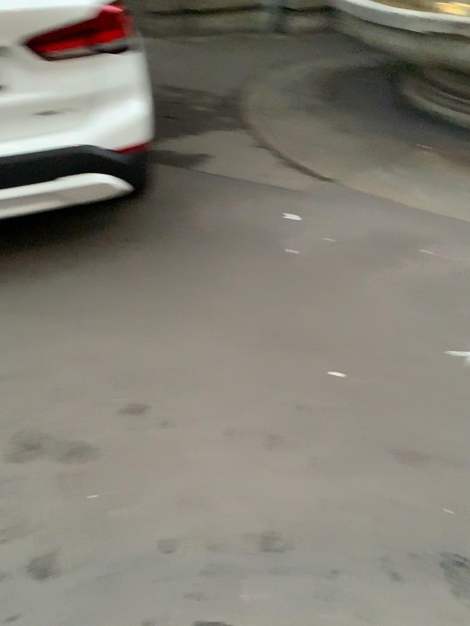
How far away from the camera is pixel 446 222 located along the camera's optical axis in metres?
3.01

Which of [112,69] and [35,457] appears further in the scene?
[112,69]

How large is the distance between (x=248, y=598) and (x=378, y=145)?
3.21m

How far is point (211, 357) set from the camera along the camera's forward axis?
2140 millimetres

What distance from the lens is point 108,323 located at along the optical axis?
2.32 m

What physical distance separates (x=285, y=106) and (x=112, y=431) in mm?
3590

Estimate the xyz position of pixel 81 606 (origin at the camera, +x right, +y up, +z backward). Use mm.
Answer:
(-353, -674, -1389)

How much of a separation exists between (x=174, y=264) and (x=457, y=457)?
1476 millimetres

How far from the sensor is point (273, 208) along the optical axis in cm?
320

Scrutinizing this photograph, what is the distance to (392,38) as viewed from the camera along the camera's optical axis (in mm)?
3610

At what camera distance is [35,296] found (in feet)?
8.20

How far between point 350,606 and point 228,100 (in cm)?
430

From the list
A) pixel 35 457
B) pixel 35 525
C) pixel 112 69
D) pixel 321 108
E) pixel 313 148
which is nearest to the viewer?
pixel 35 525

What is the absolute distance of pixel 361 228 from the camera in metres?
2.98

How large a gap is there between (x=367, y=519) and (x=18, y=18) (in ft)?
6.81

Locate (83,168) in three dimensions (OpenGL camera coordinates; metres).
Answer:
(-0.65, 0.62, -2.55)

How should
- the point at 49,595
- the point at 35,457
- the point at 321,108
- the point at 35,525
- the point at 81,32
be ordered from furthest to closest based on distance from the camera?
the point at 321,108 → the point at 81,32 → the point at 35,457 → the point at 35,525 → the point at 49,595

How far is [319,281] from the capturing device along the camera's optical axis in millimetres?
2565

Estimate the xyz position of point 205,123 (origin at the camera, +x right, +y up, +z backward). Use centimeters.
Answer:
(-22, 142, -445)

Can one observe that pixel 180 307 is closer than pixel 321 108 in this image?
Yes

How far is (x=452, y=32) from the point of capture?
10.9 feet

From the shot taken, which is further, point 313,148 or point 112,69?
point 313,148

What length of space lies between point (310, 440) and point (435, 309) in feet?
2.90
